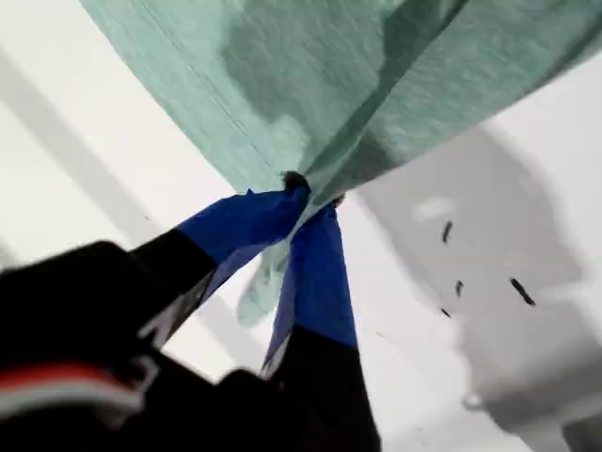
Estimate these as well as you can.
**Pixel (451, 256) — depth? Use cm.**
It's roughly 19.3cm from the lens.

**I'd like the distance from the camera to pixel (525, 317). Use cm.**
19.5cm.

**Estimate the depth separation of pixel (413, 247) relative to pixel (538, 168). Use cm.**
Depth difference is 4.1cm.

